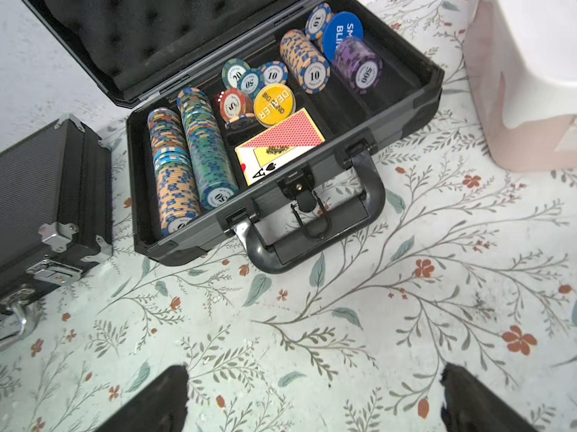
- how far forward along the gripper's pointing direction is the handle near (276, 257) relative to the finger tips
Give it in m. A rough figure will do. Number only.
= 0.14
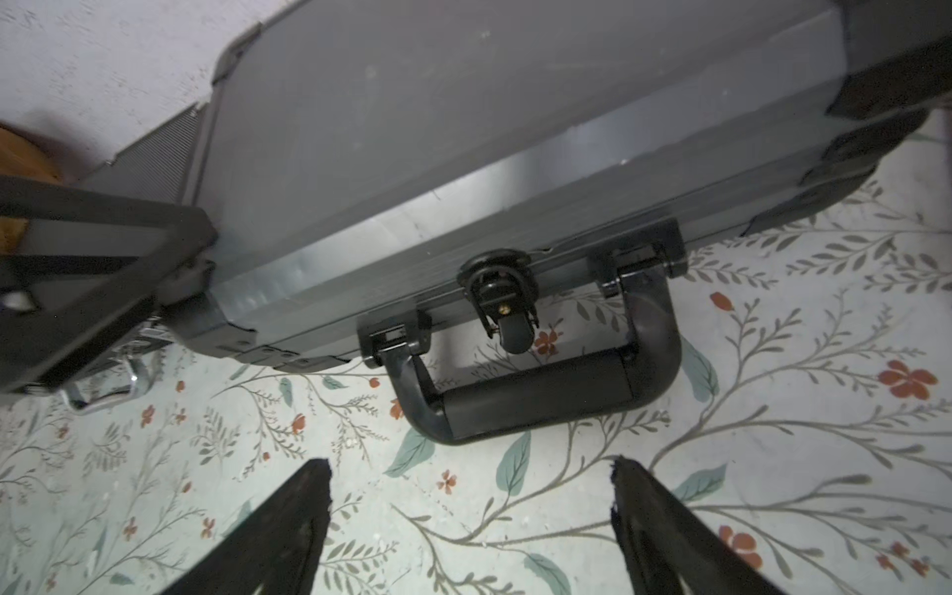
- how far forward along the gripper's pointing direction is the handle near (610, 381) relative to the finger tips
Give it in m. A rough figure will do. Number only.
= 0.05
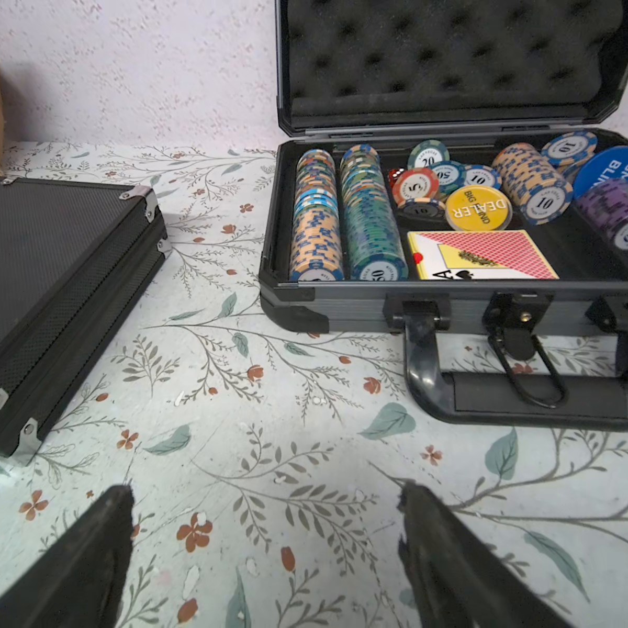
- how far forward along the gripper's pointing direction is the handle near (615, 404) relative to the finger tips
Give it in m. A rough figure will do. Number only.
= 0.09
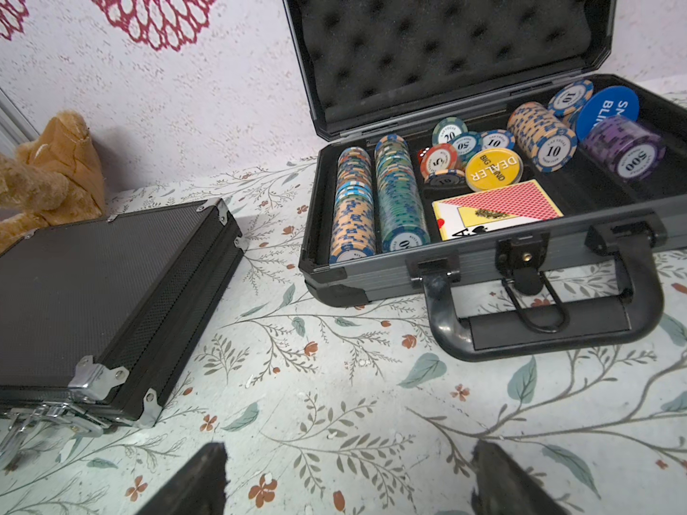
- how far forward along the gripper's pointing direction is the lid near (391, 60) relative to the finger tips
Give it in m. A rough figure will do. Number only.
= 0.37
